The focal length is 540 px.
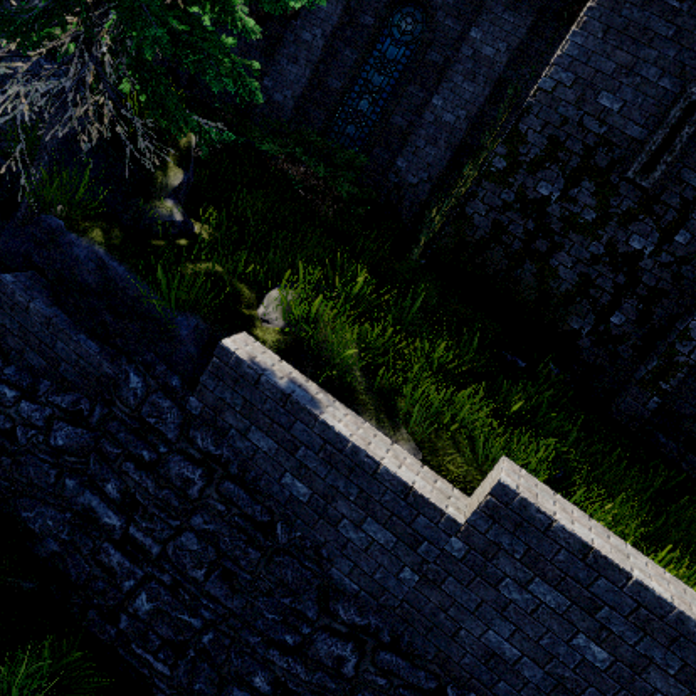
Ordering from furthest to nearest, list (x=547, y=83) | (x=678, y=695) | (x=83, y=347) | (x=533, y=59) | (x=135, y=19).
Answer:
(x=533, y=59) > (x=547, y=83) > (x=83, y=347) > (x=135, y=19) > (x=678, y=695)

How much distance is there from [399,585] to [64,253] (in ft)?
17.8

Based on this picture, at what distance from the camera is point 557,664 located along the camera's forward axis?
205 inches

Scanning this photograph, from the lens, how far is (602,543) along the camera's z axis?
4950 mm

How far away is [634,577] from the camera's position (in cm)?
477

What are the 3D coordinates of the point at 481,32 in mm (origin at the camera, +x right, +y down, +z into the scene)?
(2755, -6520, 10617)

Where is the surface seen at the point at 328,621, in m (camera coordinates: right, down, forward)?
(-0.21, 2.82, 5.87)

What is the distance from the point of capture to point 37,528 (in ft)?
21.2

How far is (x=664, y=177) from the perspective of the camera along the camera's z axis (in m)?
7.82

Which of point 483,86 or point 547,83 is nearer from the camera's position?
point 547,83

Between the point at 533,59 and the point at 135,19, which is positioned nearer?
the point at 135,19

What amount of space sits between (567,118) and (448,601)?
6.95 m

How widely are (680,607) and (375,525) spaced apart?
2.65 meters

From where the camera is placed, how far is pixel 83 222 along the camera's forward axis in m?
6.79

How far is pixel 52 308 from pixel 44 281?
624mm

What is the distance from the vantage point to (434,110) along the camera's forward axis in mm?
11264

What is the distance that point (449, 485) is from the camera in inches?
223

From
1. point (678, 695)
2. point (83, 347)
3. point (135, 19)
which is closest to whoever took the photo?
point (678, 695)

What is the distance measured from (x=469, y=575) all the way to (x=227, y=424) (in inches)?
112

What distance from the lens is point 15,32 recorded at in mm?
4984

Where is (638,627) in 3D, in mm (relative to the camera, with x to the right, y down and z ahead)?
(2486, 2377, 4859)

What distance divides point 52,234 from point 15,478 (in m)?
2.98

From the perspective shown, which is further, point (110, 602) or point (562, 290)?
point (562, 290)
